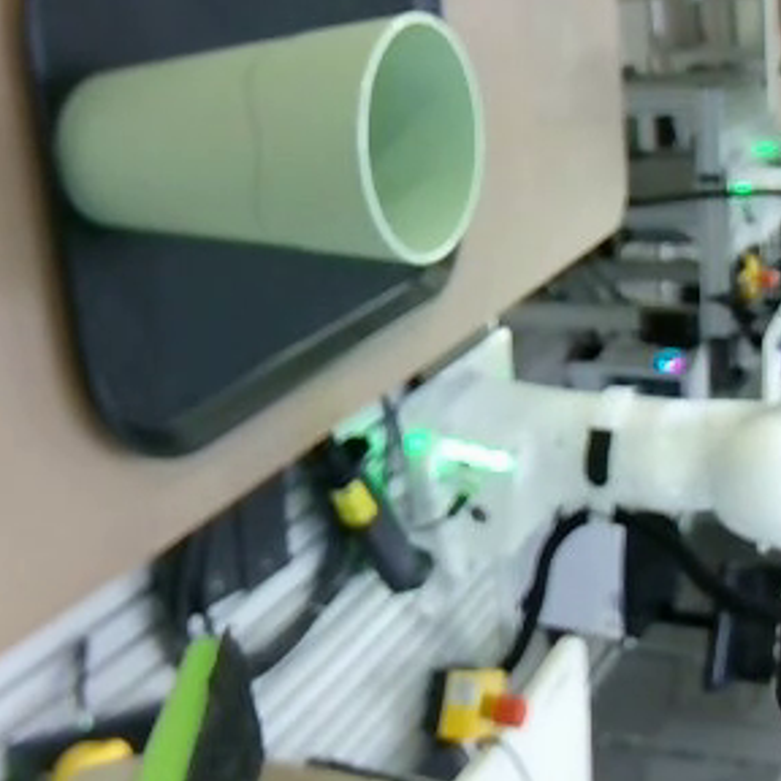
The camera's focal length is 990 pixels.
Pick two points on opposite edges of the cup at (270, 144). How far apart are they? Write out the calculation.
True size: about 7.2 cm
Edge pixels: (251, 45), (290, 245)
Size in the image = sqrt((290 - 251)^2 + (245 - 45)^2) = 204 px
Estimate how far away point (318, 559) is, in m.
0.828
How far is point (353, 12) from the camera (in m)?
0.574
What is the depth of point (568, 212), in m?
0.882
